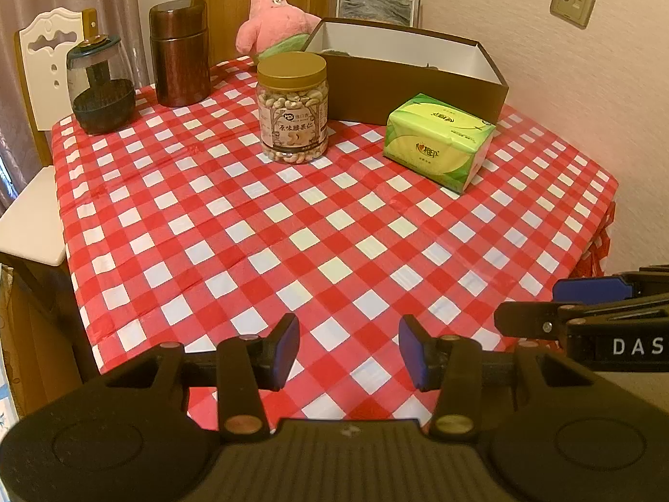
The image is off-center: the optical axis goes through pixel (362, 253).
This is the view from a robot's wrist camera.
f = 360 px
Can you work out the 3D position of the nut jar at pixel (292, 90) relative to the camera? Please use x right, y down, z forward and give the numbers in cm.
[-7.1, -18.0, 42.5]

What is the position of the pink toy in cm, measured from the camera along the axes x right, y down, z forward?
[-14.7, -41.7, 63.2]

